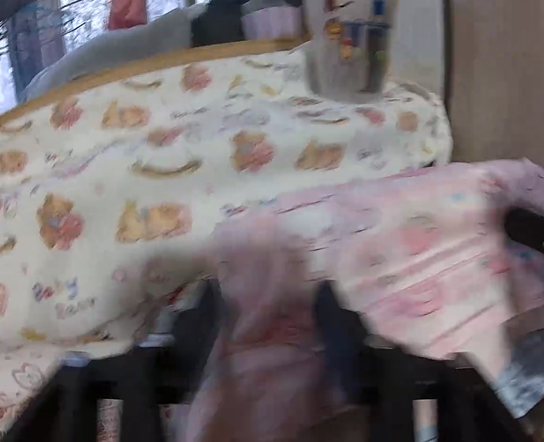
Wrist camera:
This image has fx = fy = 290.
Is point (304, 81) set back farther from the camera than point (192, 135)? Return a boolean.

true

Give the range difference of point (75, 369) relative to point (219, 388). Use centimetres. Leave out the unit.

-4.2

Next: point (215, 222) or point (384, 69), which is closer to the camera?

point (215, 222)

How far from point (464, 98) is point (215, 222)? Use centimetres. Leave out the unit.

33.8

